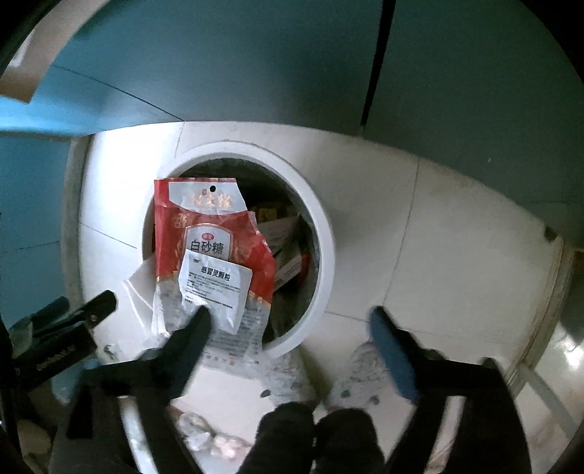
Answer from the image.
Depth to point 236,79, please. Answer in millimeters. roughly 197 millimeters
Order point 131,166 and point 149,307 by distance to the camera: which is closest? point 149,307
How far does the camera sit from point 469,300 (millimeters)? roughly 380 millimeters
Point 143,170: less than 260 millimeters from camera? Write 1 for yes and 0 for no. 0
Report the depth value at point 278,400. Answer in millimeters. roughly 415 millimeters
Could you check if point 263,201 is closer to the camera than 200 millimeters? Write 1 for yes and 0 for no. 0
